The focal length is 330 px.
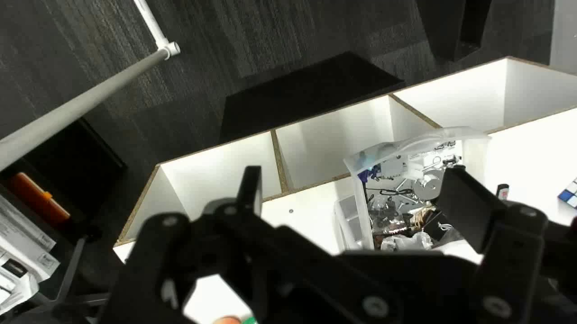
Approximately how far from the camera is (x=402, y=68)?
1.27 metres

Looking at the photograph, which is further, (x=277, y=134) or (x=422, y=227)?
(x=277, y=134)

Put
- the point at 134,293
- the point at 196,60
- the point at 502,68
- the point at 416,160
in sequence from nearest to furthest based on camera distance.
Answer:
the point at 134,293 → the point at 416,160 → the point at 502,68 → the point at 196,60

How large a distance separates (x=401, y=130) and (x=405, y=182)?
1.250ft

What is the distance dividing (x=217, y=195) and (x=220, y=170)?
71mm

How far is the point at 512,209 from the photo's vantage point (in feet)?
0.39

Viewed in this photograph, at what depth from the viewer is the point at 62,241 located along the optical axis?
87.6 cm

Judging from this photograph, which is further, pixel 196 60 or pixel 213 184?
pixel 196 60

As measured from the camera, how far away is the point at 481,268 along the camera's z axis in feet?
0.26

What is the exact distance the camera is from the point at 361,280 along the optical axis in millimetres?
74

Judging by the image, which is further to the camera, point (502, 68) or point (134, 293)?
point (502, 68)

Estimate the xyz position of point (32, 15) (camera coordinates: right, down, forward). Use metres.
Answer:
(-0.833, -0.481, 1.075)

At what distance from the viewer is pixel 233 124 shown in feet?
3.38

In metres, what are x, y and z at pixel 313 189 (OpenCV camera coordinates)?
(0.040, 0.043, 0.540)

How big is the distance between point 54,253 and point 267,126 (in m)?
0.64

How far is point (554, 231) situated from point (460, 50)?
1153 millimetres

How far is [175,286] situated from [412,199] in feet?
1.19

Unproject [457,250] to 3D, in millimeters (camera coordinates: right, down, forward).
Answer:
(208, 109, 410)

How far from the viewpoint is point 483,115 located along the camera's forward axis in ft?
2.72

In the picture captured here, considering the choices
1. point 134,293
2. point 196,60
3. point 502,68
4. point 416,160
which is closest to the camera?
point 134,293

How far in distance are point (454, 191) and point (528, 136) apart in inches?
20.26

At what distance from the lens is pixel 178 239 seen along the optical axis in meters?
0.10

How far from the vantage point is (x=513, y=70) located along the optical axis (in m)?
0.75
